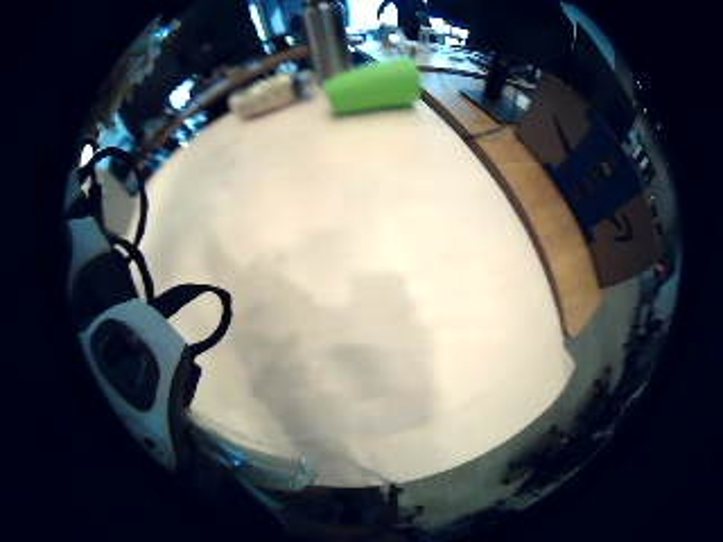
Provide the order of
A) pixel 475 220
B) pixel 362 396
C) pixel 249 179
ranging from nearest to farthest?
pixel 362 396 → pixel 475 220 → pixel 249 179

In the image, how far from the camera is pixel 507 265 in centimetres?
14.1

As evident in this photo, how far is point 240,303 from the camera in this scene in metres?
0.16

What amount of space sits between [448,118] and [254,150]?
36.7 centimetres

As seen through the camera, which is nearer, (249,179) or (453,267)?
(453,267)

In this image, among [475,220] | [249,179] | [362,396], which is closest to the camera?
[362,396]

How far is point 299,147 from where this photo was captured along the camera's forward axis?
0.22 m

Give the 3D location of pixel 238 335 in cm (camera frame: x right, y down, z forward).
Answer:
(-13.1, 9.2, 14.2)

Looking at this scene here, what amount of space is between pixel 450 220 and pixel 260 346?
22.4cm

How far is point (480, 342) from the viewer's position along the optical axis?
4.79 inches

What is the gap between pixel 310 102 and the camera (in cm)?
27.0

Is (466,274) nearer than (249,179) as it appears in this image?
Yes

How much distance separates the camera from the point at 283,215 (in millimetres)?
184

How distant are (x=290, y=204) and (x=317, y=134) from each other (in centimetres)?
12.8

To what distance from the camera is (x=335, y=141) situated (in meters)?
0.22

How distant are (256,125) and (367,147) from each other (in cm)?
25.8

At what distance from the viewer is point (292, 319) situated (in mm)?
148

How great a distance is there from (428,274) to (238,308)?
0.20m

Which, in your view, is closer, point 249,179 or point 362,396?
point 362,396

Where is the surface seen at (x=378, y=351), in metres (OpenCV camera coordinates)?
(0.011, 0.087, 0.131)

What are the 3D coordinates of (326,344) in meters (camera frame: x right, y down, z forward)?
(-0.033, 0.085, 0.138)

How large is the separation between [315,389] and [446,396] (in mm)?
114

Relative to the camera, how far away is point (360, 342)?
13.5 cm
